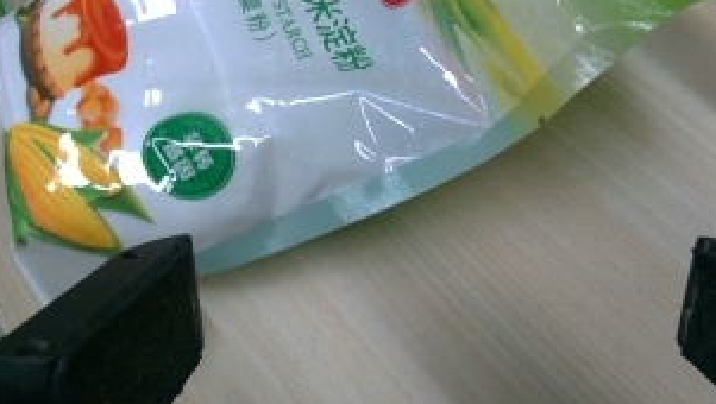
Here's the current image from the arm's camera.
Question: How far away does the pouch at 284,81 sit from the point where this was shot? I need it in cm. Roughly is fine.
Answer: I'd say 15 cm.

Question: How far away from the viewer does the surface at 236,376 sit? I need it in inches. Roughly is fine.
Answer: Estimated at 7 in.

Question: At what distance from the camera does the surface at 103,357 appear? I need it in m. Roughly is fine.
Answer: 0.07 m or so.

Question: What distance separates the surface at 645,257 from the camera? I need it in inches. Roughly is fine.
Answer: 5 in or so.

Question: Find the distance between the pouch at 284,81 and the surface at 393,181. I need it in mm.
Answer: They're about 43 mm apart.

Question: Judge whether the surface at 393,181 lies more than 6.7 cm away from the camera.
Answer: yes

